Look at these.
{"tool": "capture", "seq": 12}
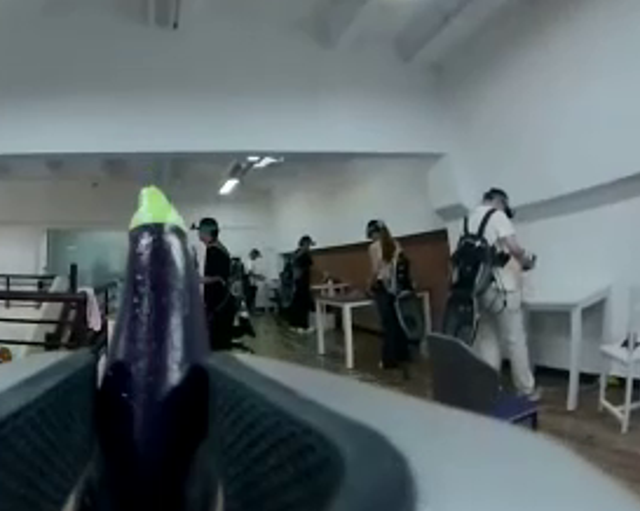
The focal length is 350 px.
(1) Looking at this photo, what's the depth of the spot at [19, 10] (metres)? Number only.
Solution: 1.88
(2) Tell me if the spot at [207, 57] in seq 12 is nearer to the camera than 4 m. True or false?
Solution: true
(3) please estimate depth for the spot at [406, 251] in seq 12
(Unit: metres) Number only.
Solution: 5.08
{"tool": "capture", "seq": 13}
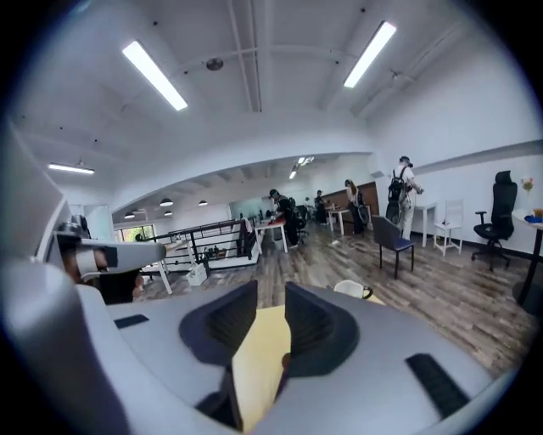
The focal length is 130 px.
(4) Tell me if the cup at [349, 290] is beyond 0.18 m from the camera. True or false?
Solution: true
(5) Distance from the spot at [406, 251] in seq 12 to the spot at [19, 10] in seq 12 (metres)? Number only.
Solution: 5.36
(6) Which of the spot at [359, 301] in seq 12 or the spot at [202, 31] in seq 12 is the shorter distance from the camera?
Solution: spot at [202, 31] in seq 12
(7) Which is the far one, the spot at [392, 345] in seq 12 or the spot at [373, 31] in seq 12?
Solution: spot at [392, 345] in seq 12
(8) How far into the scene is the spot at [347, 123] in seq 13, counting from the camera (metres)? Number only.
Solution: 2.62
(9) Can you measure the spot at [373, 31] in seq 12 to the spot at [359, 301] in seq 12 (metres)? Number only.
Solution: 2.93
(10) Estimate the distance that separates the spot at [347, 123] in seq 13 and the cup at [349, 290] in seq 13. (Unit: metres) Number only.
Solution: 3.90
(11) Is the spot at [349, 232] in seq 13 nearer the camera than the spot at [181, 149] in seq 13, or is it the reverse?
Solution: spot at [181, 149] in seq 13
